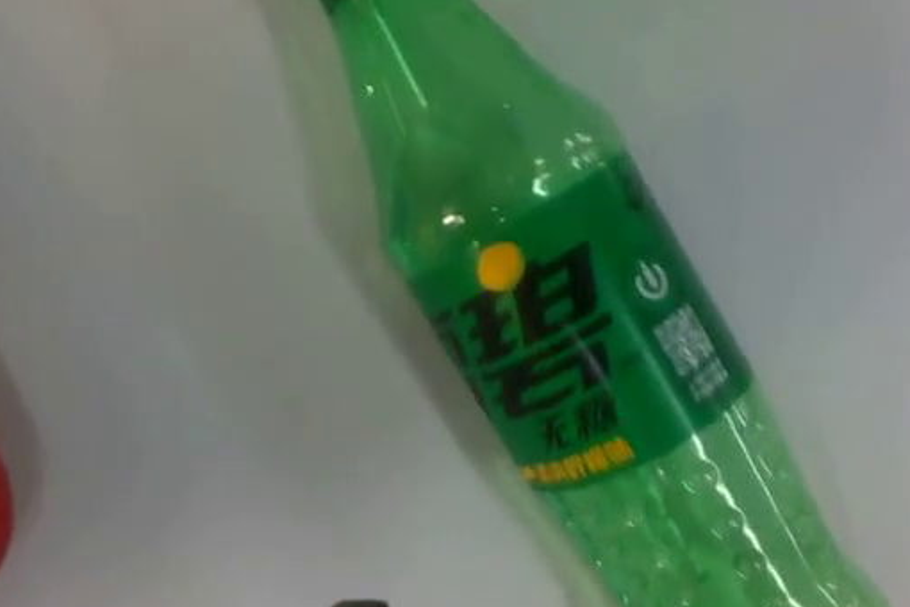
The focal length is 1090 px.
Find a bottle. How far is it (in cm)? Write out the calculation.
Position in the image: (537, 256)
Endpoints: (478, 403), (696, 278)
Size in pixels = sqrt((696 - 478)^2 + (403 - 278)^2) = 251 px
Physical size: about 5.6 cm
Distance from the camera = focal length * physical size / size in pixels = 1090 * 5.6 / 251 = 24.3 cm
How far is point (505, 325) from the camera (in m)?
0.237
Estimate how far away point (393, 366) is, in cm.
28.0
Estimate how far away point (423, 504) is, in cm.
28.2
